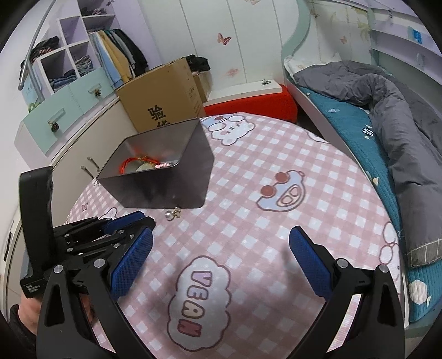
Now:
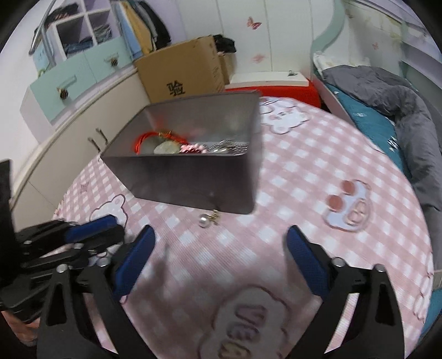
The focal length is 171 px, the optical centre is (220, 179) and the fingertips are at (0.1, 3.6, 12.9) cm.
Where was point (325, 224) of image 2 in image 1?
[258, 208]
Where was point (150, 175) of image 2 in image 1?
[131, 188]
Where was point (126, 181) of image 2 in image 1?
[117, 196]
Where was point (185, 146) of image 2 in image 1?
[158, 166]
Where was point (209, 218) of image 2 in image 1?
[172, 213]
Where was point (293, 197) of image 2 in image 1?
[233, 192]
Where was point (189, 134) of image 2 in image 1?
[161, 156]
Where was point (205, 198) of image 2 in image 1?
[170, 200]
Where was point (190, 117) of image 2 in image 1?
[160, 142]
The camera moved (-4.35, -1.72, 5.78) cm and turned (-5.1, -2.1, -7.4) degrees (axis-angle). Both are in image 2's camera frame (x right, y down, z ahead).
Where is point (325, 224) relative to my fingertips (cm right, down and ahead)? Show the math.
Same point in image 1: (258, 208)
Lens distortion: too large to triangulate
Depth by eye ≈ 11.8 cm
Right of the camera ≈ 8.6 cm
Down from the camera ≈ 3.6 cm
Offset = (right, down, depth) - fingertips = (8.6, 3.6, 11.8) - (0.1, 3.6, 12.9) = (8.5, 0.0, -1.1) cm
Between the fingers? no
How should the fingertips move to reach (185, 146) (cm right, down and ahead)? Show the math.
Same point in image 1: (158, 166)
Lens distortion: too large to triangulate
Depth by eye ≈ 20.6 cm
Right of the camera ≈ -4.3 cm
Down from the camera ≈ -4.1 cm
Offset = (right, down, depth) - fingertips = (-4.3, -4.1, 20.6) - (0.1, 3.6, 12.9) = (-4.4, -7.7, 7.7) cm
Between the fingers? no
